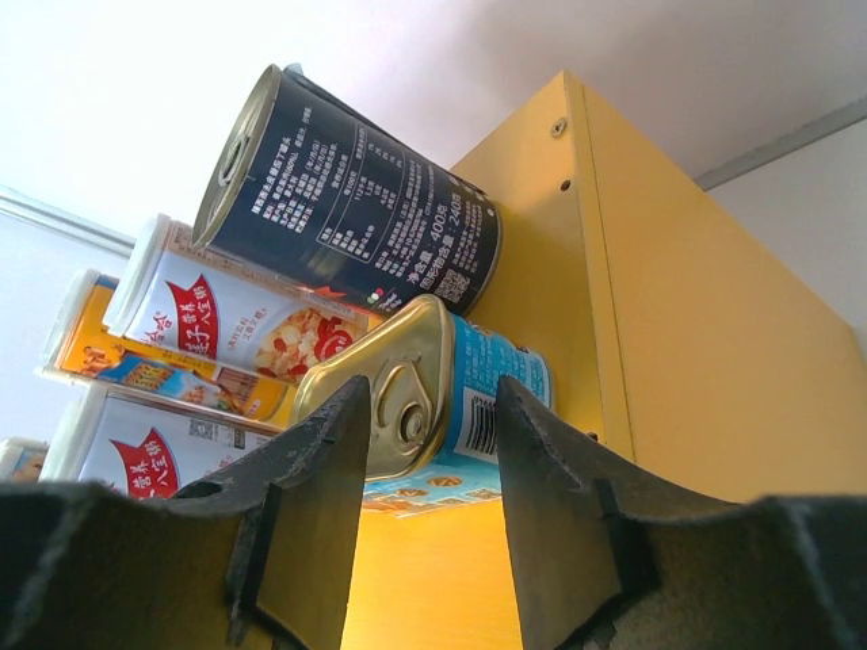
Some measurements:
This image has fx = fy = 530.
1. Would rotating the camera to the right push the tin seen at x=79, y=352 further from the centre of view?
yes
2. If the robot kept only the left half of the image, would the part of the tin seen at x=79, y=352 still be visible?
yes
